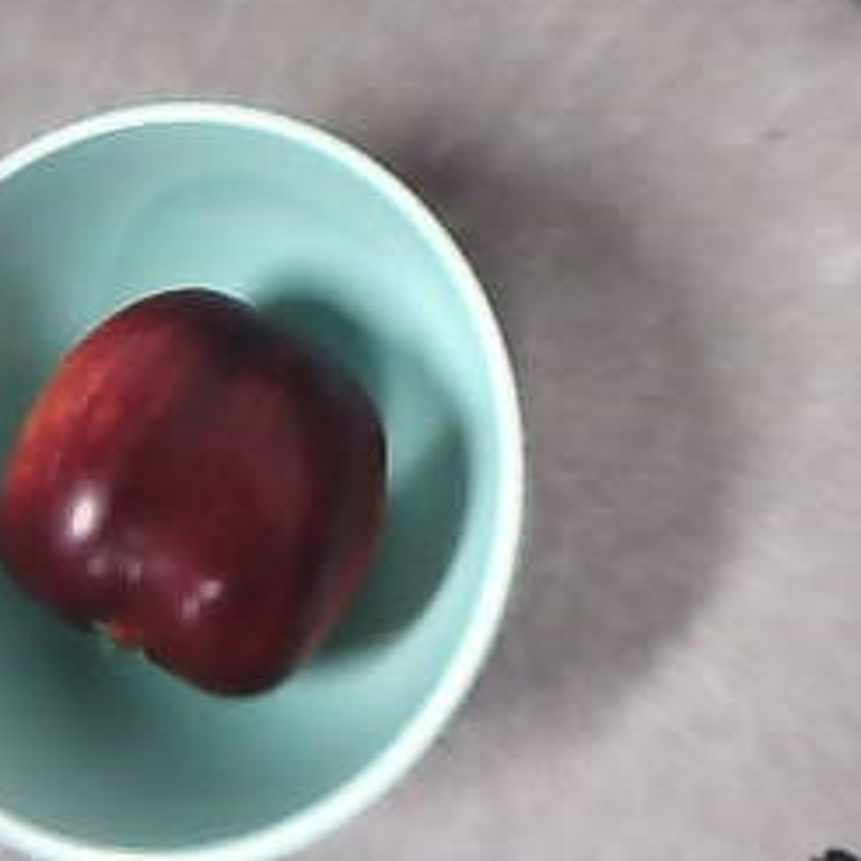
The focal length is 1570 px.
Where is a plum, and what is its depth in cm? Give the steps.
Position in the image: (194, 491)
Opposite edges: (38, 400), (366, 574)
Apparent span = √((366 - 38)² + (574 - 400)²) = 371 px
True span ≈ 6.2 cm
Depth = focal length · true span / apparent span = 1570 · 6.2 / 371 = 26.2 cm
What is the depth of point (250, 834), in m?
0.23
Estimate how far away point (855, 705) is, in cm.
25.9
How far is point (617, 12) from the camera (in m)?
0.28
